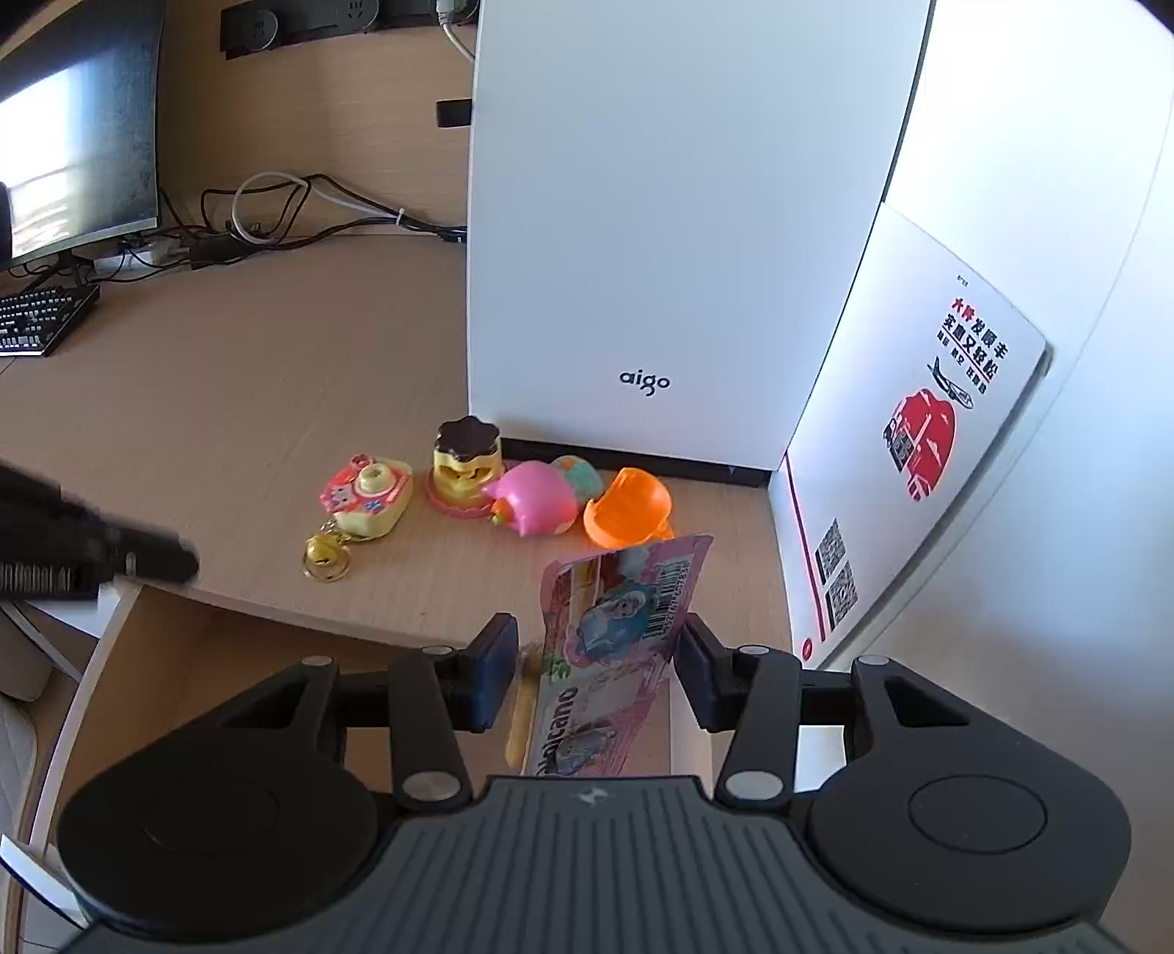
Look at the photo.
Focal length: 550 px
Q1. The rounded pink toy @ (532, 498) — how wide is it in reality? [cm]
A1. ~5.2 cm.

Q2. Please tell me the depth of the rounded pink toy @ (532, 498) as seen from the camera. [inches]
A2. ~13.0 in.

